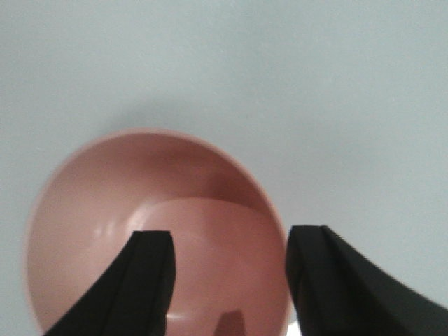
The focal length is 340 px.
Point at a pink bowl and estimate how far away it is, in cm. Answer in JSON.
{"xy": [133, 180], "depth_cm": 19.6}
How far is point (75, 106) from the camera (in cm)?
22.8
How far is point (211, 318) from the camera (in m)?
0.203
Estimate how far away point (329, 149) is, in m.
0.209
